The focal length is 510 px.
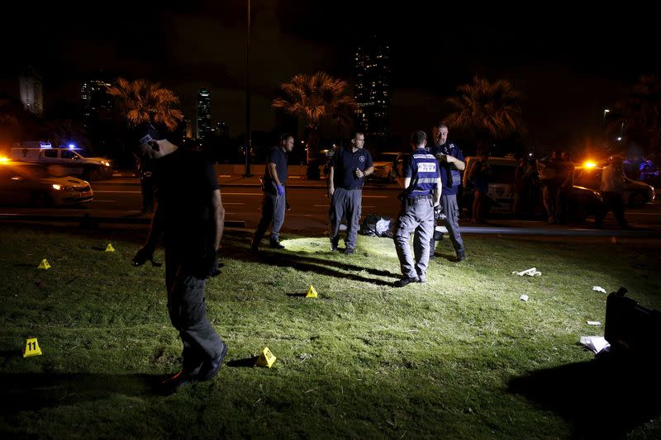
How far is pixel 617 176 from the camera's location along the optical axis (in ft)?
38.9

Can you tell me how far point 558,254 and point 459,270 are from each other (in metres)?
2.59

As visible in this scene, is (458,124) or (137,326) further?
(458,124)

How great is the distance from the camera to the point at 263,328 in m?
5.04

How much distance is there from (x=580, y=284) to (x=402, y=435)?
5.00 metres

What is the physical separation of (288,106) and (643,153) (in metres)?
23.2

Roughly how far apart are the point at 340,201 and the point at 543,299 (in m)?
3.51

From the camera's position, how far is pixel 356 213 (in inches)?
337

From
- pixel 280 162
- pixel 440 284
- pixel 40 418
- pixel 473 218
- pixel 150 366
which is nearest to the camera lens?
pixel 40 418

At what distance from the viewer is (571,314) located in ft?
19.0

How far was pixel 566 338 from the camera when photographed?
497 centimetres

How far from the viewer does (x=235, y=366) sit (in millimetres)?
4094

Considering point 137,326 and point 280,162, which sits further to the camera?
point 280,162

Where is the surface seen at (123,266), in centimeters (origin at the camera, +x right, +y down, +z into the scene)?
(-297, 66, 739)

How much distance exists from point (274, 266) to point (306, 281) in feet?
3.05

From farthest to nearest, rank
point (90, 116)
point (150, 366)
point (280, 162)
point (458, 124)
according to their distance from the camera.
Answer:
point (90, 116) > point (458, 124) > point (280, 162) > point (150, 366)

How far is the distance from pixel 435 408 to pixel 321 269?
4046 mm

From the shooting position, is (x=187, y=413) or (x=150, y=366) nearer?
(x=187, y=413)

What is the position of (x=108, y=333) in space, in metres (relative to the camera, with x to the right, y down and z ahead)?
(-2.04, 1.05, 4.73)

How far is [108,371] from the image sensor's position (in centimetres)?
392

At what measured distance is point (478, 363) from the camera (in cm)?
428

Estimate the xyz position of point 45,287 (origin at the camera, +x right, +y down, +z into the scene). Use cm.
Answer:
(-345, 82, 621)

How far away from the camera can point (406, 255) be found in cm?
670
